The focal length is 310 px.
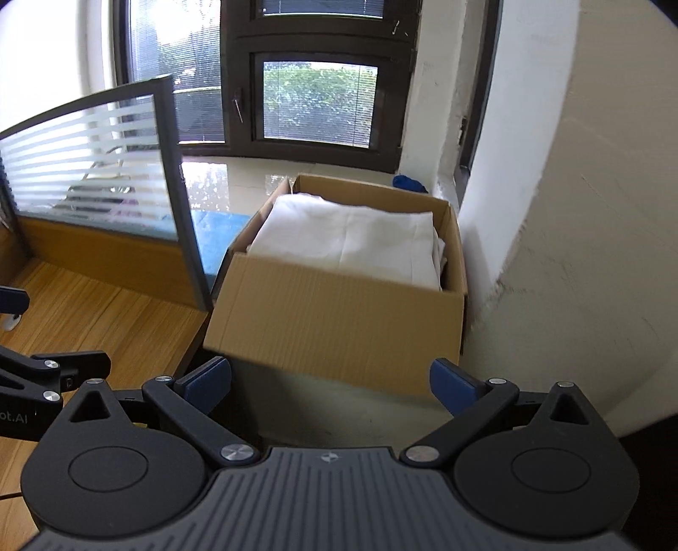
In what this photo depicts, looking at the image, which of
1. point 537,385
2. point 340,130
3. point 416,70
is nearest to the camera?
point 537,385

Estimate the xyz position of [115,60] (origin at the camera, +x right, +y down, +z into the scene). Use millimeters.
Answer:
(-1162, -1237, 1099)

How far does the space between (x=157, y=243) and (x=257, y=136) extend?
3.675 feet

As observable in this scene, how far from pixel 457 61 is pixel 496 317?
0.911 m

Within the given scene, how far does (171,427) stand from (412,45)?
1.316 m

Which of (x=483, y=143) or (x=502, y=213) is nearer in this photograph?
(x=502, y=213)

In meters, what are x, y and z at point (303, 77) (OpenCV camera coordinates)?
(-0.104, -0.873, 1.115)

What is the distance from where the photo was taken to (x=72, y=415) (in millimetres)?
61

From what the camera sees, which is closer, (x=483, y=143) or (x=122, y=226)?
(x=122, y=226)

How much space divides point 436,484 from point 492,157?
1.867 ft

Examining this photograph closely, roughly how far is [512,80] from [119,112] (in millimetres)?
565

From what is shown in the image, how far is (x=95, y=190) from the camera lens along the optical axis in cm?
38.3

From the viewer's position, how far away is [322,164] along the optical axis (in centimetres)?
134.1

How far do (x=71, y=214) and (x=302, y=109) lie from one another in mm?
1076

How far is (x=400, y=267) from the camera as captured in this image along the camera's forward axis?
429 millimetres

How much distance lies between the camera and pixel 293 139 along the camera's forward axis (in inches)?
51.98

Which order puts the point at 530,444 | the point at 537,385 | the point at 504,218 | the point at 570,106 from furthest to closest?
the point at 537,385 → the point at 504,218 → the point at 570,106 → the point at 530,444

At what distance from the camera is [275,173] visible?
1.236 metres

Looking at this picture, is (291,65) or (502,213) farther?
(291,65)

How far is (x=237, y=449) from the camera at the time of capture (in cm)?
6.0

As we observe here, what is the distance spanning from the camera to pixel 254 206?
1006 mm

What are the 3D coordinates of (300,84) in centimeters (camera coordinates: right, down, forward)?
(-11.9, -85.1, 114.3)

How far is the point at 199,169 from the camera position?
1284 mm
